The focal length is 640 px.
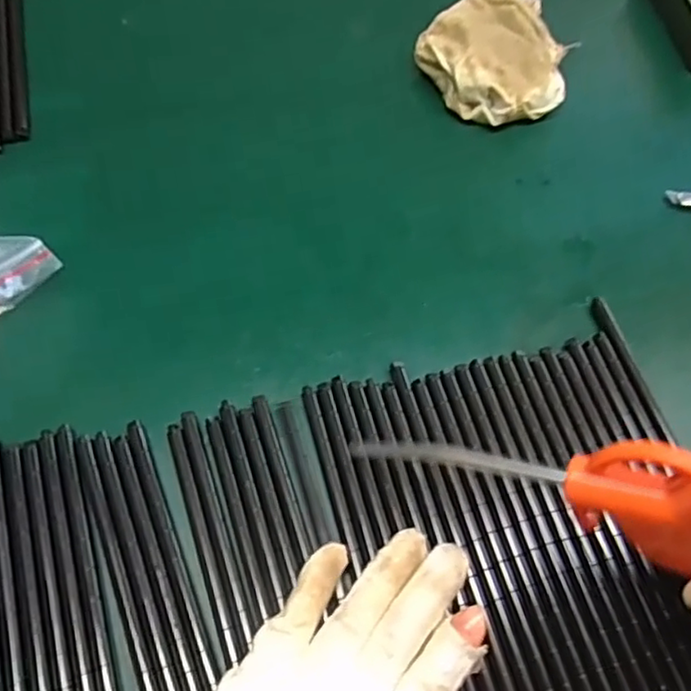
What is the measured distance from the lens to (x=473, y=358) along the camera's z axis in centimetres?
33.9

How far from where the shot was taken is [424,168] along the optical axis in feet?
1.379

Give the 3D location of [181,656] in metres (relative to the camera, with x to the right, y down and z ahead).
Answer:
(-0.068, 0.130, 0.269)

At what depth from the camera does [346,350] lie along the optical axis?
1.140 feet

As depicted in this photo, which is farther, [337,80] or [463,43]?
[337,80]

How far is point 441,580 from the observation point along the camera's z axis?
26.6 cm

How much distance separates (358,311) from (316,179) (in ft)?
0.343

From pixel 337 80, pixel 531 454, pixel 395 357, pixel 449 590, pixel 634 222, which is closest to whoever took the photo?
pixel 449 590

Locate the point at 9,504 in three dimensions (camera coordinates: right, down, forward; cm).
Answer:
(-15.3, 7.3, 30.8)

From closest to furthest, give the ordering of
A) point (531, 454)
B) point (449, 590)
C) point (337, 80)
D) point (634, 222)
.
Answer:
1. point (449, 590)
2. point (531, 454)
3. point (634, 222)
4. point (337, 80)

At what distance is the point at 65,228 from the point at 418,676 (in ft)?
1.019

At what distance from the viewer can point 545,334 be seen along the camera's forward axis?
35.2 centimetres

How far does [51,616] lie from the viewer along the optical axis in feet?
0.925

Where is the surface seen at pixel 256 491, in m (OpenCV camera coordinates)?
(-0.041, 0.069, 0.306)

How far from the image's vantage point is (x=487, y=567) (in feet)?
0.920

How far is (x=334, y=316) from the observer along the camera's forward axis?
0.362 m

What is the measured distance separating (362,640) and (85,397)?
185 millimetres

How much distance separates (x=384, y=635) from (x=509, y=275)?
8.41 inches

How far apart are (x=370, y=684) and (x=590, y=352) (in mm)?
202

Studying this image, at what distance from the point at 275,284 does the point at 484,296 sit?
0.390ft

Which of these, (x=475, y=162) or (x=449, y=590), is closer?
(x=449, y=590)

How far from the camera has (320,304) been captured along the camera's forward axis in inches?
14.44

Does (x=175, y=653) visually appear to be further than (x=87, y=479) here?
No
